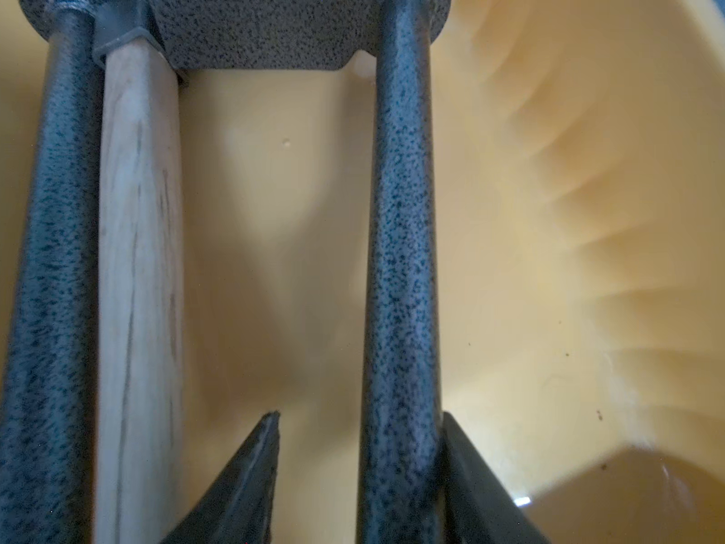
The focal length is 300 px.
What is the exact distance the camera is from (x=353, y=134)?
15.2cm

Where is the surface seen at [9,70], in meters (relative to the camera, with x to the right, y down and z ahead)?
(-0.150, -0.080, 0.121)

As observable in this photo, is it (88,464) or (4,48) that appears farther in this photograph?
(4,48)

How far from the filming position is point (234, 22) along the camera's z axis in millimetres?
118

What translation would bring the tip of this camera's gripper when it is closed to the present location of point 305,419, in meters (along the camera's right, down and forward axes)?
(-0.023, 0.014, 0.042)

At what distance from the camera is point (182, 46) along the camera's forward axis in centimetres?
12.2

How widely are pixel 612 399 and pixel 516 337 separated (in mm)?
46

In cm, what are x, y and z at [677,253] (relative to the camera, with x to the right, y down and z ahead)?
(11.6, -0.6, 11.7)

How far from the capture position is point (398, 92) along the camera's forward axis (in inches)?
4.18

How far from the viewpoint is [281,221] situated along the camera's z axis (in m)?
0.149

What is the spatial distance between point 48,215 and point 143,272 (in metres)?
0.033

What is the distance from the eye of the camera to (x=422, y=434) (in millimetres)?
76

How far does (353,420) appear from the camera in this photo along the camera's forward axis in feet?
0.453

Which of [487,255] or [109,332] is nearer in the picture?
[109,332]

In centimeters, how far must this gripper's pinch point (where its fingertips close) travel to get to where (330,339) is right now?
5.1

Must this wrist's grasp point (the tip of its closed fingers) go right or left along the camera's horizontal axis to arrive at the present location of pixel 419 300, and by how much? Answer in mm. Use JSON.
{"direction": "right", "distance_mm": 19}

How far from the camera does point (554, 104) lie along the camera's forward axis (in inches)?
5.55

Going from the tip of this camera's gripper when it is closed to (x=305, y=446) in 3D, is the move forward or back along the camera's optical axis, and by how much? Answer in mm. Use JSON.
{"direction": "forward", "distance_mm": 41}

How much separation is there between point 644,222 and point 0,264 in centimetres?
24.2

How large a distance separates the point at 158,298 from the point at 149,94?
0.238 feet

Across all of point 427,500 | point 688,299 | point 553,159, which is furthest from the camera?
point 553,159

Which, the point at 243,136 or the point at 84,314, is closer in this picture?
the point at 84,314

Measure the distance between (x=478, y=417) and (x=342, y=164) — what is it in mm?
126

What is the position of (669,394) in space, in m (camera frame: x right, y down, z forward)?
(0.130, 0.049, 0.135)

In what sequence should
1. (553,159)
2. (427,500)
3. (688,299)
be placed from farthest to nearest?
(553,159)
(688,299)
(427,500)

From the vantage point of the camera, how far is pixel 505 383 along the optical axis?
0.138 metres

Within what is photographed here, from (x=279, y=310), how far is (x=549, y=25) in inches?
6.57
